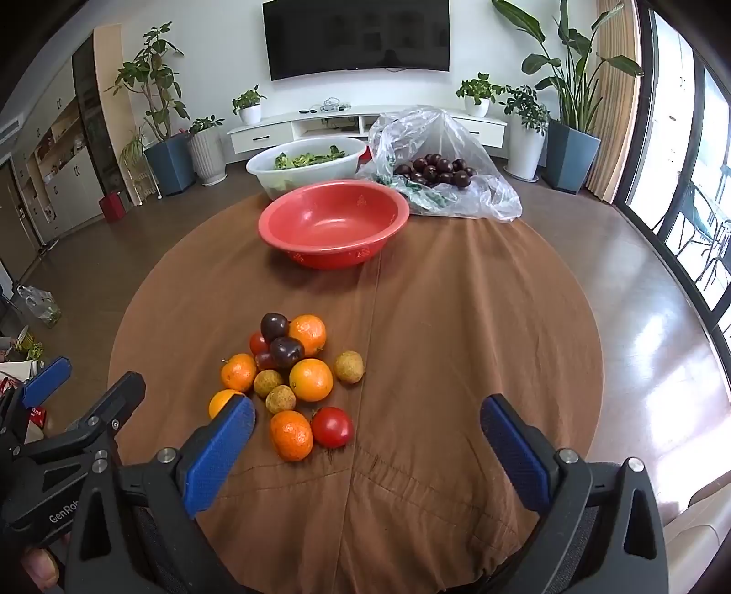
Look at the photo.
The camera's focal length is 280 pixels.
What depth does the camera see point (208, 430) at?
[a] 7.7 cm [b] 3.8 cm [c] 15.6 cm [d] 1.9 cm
[a] 7.7 cm
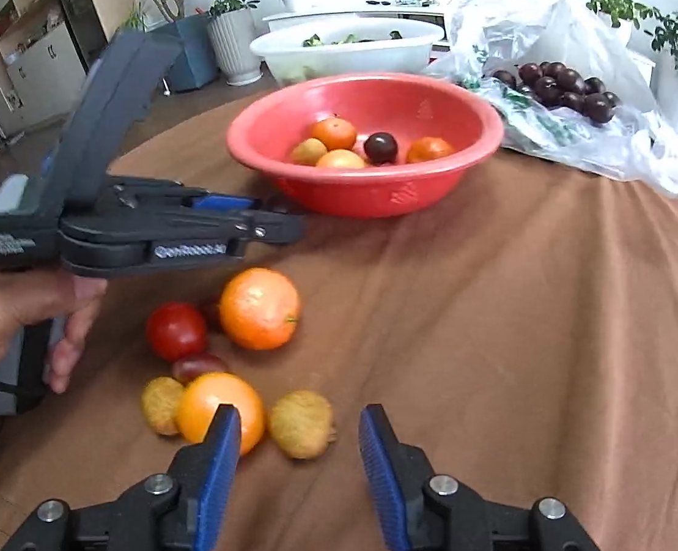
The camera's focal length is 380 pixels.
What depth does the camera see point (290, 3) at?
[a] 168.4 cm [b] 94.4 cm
[a] 168.4 cm
